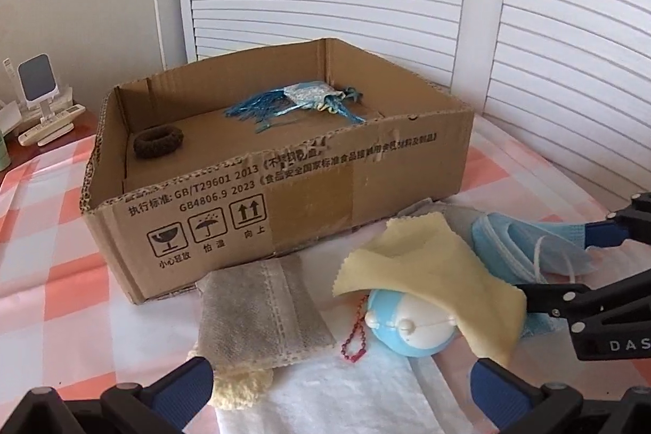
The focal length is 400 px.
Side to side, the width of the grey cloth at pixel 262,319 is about 61 mm.
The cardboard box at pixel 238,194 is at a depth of 207 mm.
